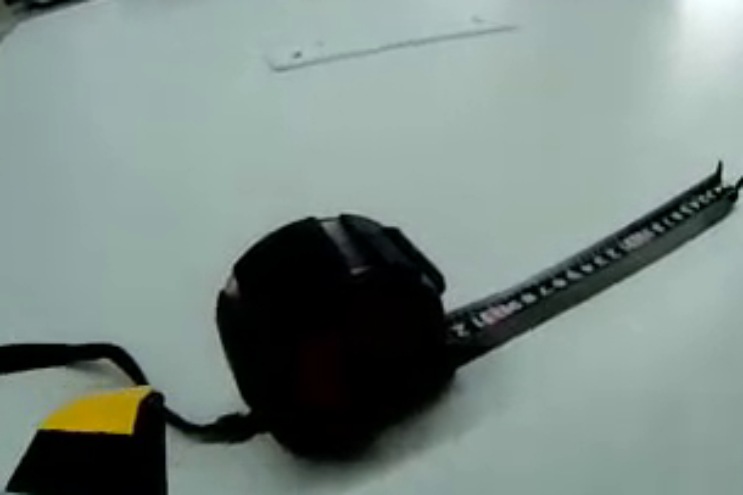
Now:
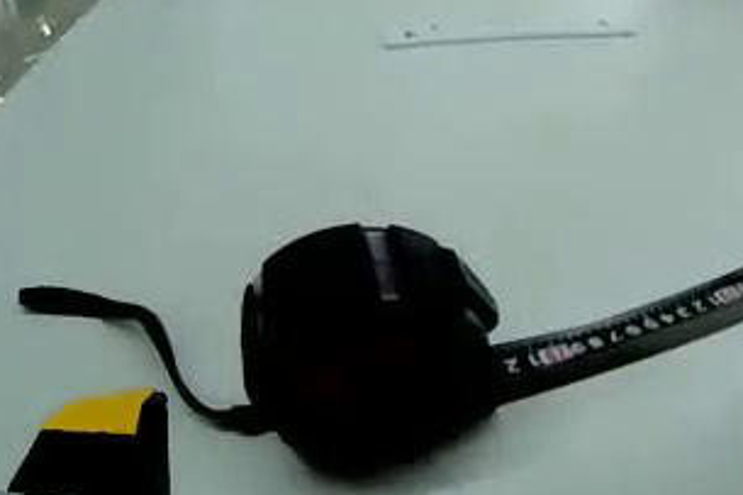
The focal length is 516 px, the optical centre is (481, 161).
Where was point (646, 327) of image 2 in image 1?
[570, 279]
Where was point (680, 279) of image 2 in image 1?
[589, 235]
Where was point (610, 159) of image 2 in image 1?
[506, 142]
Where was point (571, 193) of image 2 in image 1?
[477, 177]
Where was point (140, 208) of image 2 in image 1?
[75, 255]
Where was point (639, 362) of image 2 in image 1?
[571, 309]
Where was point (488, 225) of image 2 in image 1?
[408, 216]
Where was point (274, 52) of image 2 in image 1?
[170, 88]
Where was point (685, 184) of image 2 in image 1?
[579, 153]
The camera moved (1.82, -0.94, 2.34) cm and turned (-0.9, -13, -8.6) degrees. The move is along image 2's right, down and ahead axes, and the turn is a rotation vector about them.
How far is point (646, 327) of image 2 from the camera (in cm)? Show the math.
In image 1: (570, 279)
Lens distortion: too large to triangulate
Depth ≈ 22.4 cm
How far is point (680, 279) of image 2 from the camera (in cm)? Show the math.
In image 1: (589, 235)
Lens distortion: too large to triangulate
Depth ≈ 26.3 cm
